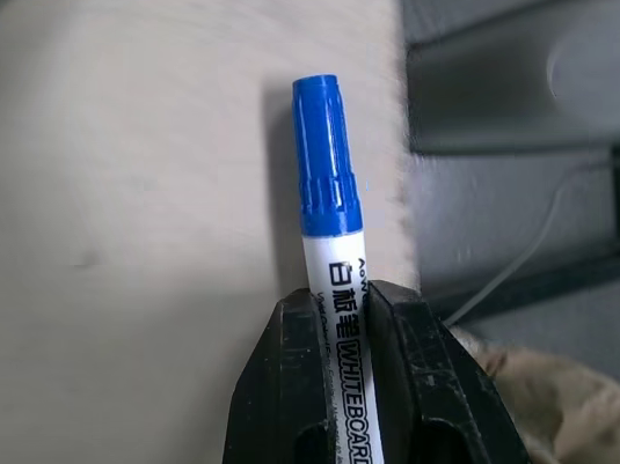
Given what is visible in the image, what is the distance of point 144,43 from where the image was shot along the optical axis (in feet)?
0.301

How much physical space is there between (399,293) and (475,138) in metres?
0.246

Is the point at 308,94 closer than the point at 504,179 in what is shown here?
Yes

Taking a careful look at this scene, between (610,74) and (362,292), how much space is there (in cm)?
23.0

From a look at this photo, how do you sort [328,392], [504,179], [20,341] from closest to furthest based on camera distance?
[328,392], [20,341], [504,179]

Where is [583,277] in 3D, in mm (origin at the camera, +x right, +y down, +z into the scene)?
(542, 90, 919)

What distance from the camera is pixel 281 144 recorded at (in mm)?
101

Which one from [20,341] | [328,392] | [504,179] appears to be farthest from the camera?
[504,179]

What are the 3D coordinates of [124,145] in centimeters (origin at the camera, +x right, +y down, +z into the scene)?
(-3.8, -1.8, 9.3)

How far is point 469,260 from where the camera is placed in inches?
33.51

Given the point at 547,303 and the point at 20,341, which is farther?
the point at 547,303

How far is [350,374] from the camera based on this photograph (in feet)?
0.330

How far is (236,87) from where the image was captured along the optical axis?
9.7 centimetres

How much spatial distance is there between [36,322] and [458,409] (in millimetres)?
85

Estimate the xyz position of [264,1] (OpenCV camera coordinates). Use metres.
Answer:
(-0.009, -0.048, 0.096)

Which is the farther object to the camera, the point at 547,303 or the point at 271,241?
the point at 547,303

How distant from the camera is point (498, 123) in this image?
28.8 cm

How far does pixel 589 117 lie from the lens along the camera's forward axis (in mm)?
258

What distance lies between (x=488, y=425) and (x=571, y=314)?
1011 mm

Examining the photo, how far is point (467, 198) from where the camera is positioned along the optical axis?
0.826m

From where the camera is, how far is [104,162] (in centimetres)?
9.3

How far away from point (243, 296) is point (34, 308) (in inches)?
1.75

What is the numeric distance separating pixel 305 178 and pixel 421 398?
0.051 meters
